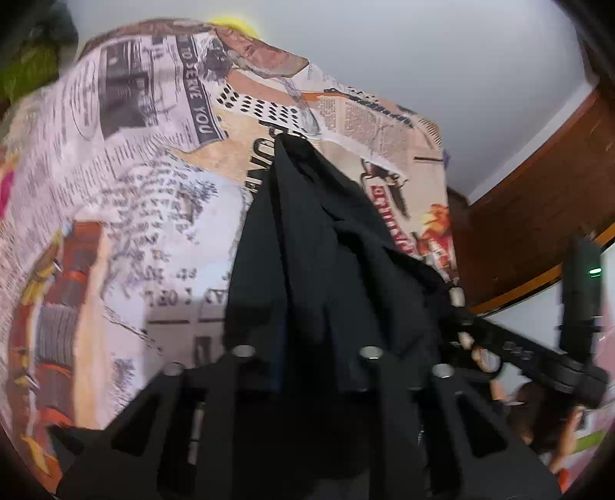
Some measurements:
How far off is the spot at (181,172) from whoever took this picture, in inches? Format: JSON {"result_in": 6.6}
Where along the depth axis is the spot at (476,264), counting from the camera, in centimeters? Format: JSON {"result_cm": 147.5}
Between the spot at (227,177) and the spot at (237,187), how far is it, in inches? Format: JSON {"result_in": 1.5}
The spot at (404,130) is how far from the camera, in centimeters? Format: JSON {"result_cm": 38.2}
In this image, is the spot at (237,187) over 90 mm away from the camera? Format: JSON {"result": true}
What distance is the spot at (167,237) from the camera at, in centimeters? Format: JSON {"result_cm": 13.1}
